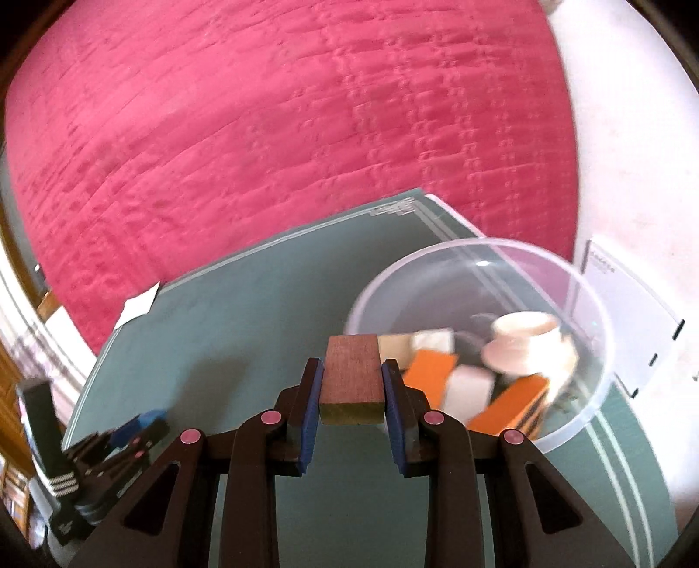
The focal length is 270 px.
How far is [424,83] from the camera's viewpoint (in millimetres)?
384

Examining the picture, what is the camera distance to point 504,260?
10.15 inches

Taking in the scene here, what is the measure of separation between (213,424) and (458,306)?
0.27 meters

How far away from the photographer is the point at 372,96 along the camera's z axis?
398 millimetres

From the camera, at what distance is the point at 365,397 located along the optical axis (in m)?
0.10

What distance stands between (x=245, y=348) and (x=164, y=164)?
1.446ft

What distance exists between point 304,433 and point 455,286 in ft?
0.77

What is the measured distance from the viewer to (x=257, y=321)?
1.072 feet

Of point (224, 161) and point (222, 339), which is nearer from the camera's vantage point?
point (222, 339)

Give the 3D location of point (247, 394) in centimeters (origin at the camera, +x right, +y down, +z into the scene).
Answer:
(-10.1, 9.7, 23.9)

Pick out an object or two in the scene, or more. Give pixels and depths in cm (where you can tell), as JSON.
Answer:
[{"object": "clear plastic bowl", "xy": [459, 256]}, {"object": "brown wooden block", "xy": [353, 378], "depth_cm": 11.2}, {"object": "white card", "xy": [629, 315]}]

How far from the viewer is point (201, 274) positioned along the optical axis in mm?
510

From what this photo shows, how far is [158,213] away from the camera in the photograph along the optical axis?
46.8cm

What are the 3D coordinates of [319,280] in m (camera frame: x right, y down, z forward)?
(-0.042, -0.020, 0.358)

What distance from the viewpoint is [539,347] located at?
0.462 feet

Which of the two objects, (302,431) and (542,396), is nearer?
(302,431)

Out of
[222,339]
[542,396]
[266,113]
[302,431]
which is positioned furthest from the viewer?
[266,113]

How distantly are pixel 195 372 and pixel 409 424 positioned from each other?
0.989 feet
